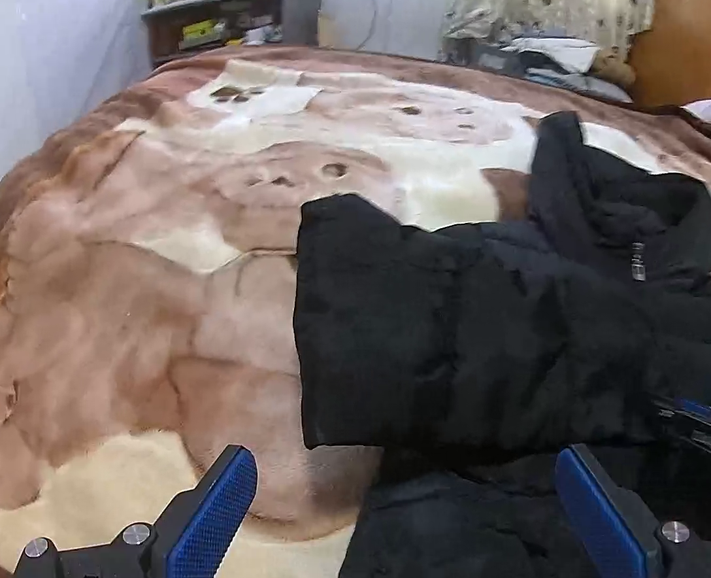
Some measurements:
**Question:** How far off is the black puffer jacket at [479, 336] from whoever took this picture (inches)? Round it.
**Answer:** Estimated at 9 in.

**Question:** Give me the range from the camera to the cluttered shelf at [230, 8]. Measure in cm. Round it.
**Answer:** It's 143 cm away.

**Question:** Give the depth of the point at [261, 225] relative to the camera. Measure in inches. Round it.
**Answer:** Somewhere near 17 in.

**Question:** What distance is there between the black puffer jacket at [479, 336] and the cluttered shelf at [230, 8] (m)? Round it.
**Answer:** Just about 1.89 m.

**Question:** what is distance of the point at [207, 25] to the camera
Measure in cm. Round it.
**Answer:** It's roughly 142 cm from the lens.

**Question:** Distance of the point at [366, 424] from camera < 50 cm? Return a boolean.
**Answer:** True

